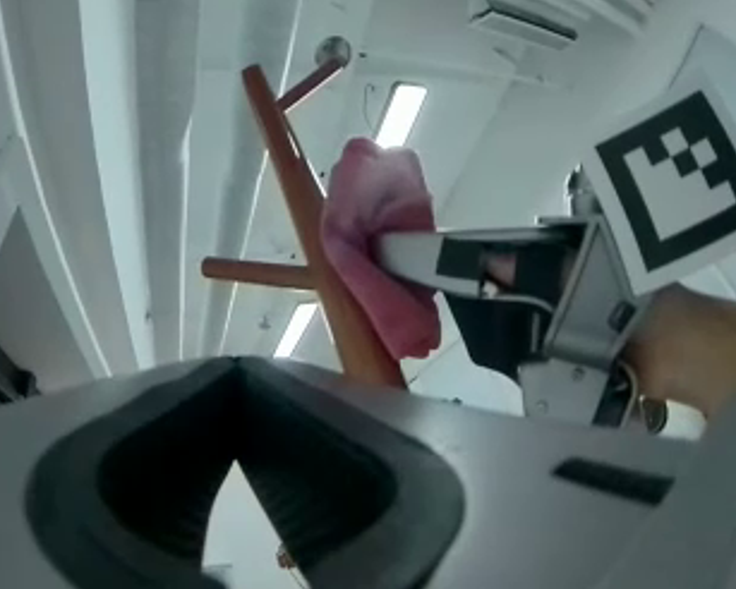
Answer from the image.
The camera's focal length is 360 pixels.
The pole at <298, 197> lies at roughly 27.2cm from the camera.
Between the surface at <468, 73> and the surface at <435, 17>, the nearer to the camera turns out to be the surface at <435, 17>.
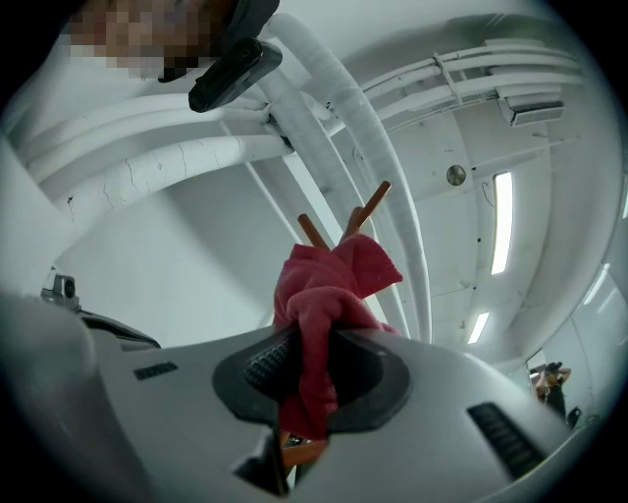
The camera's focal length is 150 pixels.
The cloth at <329, 285> lies at roughly 10.0cm from the camera.
Between the surface at <340, 143> and the surface at <327, 348>, the nearer to the camera turns out to be the surface at <327, 348>.
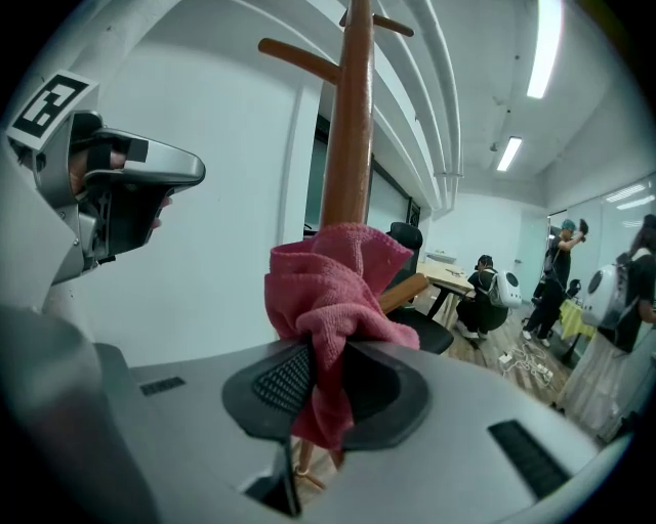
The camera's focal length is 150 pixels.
The pink cloth at <330, 280> lies at roughly 10.3cm from the camera.
Between the surface at <414, 191> and the surface at <240, 256>, the nearer to the camera turns out to be the surface at <240, 256>.
